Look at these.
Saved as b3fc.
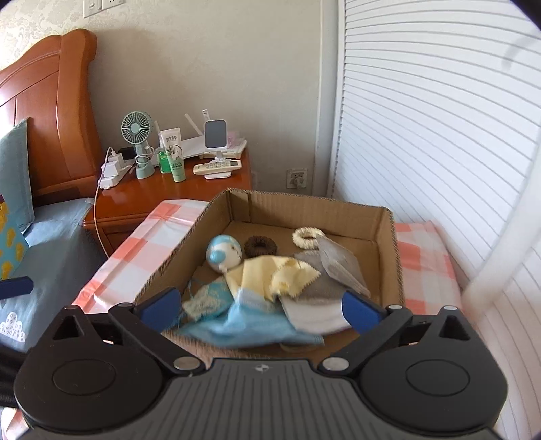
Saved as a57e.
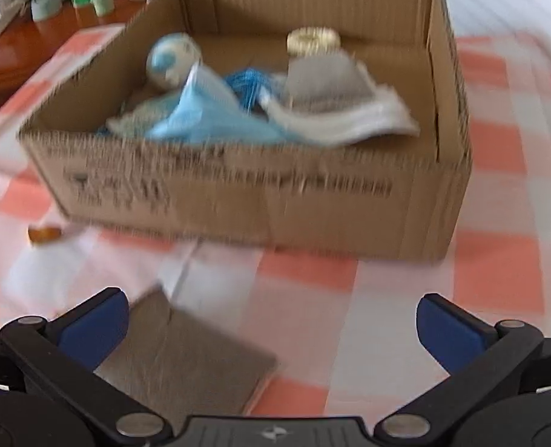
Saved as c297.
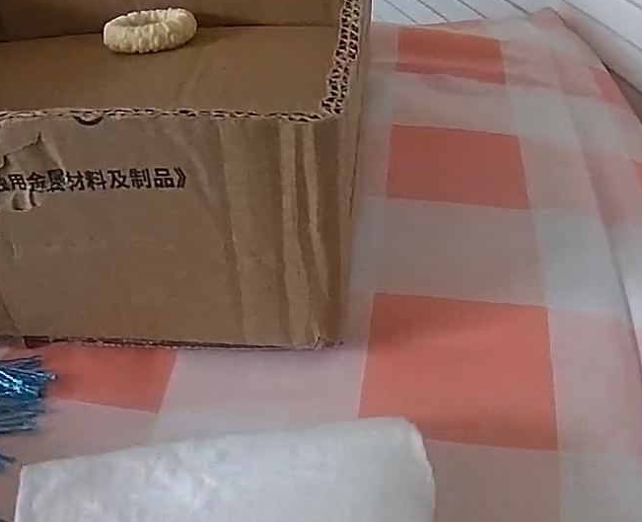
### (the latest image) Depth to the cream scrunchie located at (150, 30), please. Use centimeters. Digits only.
36.1

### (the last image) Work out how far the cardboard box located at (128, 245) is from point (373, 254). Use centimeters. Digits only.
9.3

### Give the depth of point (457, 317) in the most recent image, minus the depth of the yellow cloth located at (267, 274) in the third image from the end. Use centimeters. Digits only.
-6.2

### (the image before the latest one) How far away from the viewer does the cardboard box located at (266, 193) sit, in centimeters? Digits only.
22.1

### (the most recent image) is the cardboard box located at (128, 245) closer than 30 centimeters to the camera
Yes

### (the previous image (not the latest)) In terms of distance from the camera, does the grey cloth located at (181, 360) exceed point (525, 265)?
No

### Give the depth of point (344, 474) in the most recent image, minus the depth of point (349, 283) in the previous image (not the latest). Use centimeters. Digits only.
-10.8

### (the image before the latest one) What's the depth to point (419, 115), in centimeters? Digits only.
32.5

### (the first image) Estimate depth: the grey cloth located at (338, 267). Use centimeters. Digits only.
26.8

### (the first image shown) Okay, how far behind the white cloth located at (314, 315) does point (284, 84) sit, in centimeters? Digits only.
53.1

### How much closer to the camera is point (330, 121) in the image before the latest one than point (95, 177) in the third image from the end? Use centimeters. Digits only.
39.2

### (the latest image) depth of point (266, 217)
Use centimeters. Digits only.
18.1

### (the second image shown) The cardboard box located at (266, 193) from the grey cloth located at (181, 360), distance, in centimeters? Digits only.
9.2

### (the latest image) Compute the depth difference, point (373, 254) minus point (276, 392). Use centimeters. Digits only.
4.8

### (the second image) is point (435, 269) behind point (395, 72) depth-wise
No

